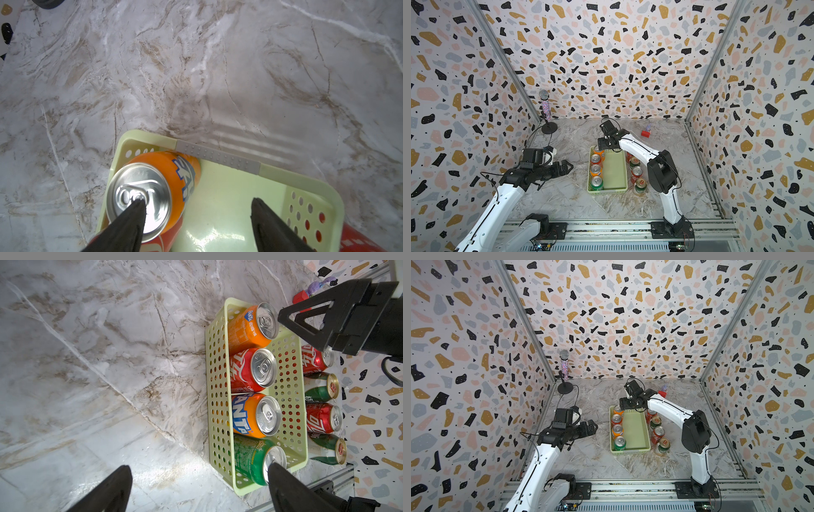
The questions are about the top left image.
Input: how far do the fingers have to go forward to get to the orange can at pixel x=152, y=187
Use centimeters.
Output: 1.5
Input: lateral offset of the orange can at pixel x=152, y=187 from the gripper fingers? Use centimeters. Count right as positive.
Output: -3.6
Input: Can you tell me how I should move the hand, sideways, vertically and forward or back, to get to the pale green basket at pixel x=304, y=179? Use centimeters. Count right and up and forward as positive.
Output: [8.5, 0.0, 2.3]
